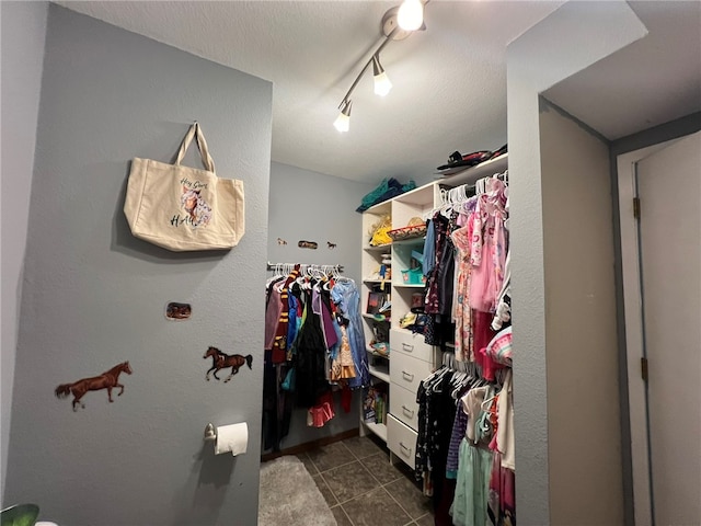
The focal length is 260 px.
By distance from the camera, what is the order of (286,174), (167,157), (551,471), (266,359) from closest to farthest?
(551,471), (167,157), (266,359), (286,174)

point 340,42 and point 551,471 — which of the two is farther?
point 340,42

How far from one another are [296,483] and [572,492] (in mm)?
1602

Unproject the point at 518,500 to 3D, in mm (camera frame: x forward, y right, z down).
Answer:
(916, 587, 828)

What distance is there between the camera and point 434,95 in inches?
52.9

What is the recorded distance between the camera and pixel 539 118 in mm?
919

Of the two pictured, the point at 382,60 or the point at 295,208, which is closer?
the point at 382,60

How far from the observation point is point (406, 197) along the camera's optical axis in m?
2.11

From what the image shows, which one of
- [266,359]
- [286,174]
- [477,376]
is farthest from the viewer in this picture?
[286,174]

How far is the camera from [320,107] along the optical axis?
4.80 feet

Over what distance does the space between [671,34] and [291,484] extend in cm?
272

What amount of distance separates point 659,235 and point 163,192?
196cm

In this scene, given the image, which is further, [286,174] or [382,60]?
[286,174]

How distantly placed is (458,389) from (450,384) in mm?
88

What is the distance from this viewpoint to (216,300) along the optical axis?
1.08m

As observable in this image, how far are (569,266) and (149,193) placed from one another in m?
1.56

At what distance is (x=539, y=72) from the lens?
924 mm

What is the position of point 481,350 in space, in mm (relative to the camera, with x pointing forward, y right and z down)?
(1278, 638, 424)

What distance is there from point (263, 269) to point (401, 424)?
1561 mm

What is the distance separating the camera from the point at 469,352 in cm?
140

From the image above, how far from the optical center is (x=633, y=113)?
104 cm

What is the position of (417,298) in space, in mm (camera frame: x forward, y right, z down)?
(2172, 558, 295)

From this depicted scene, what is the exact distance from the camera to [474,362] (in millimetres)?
1392
